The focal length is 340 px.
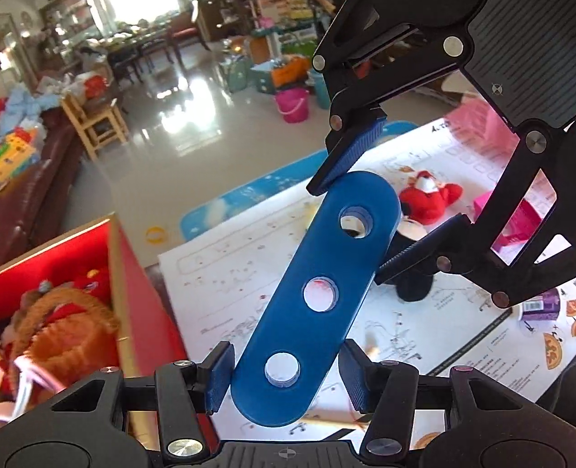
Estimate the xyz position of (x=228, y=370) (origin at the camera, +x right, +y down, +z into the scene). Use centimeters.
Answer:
(-2.5, 5.8, 13.6)

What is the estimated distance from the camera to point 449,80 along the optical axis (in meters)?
1.023

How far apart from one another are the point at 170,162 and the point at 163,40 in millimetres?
3495

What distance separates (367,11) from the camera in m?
0.109

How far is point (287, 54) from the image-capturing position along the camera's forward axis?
2.557 m

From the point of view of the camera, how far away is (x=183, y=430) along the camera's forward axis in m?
0.063

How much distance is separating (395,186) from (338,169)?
0.474 meters

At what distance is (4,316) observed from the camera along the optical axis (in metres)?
0.324

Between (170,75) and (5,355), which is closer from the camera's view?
(5,355)

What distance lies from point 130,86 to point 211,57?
46.36 inches

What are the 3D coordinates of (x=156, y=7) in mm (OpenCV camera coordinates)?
(-2043, -3664, 4194)

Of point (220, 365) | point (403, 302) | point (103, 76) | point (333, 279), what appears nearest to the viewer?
point (220, 365)

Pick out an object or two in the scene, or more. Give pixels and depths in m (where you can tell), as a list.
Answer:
- purple tube (540, 311): 0.329 m
- blue three-hole bar (319, 294): 0.157 m
- red box (126, 278): 0.294 m
- black plush mouse (411, 278)

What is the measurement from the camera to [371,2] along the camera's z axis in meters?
0.104

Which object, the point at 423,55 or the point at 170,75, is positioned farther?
the point at 170,75

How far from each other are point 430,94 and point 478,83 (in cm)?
217.9

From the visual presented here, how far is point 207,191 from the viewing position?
165.4 cm

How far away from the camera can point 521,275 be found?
10.1cm
